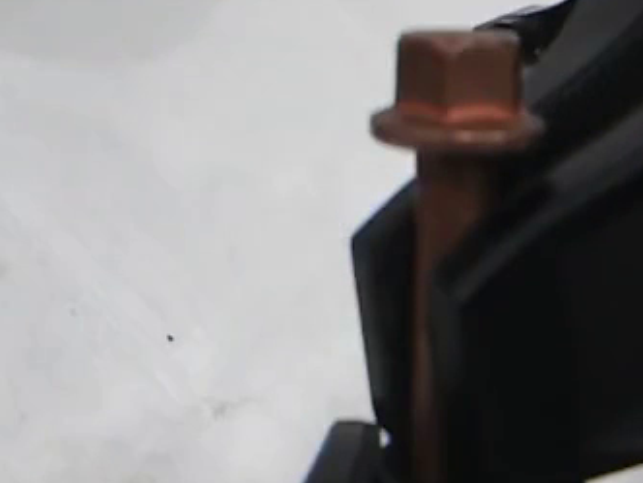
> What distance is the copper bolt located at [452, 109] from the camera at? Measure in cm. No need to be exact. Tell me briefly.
From the lens, the copper bolt located at [452, 109] is about 9cm away.
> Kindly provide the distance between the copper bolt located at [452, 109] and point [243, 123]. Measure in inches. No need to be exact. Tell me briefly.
The segment joining the copper bolt located at [452, 109] and point [243, 123] has a length of 20in.
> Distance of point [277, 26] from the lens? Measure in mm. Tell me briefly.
Measured from the camera, point [277, 26] is 692mm away.
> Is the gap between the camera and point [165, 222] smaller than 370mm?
No
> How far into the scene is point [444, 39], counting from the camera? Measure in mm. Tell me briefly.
Point [444, 39] is at a depth of 90mm.
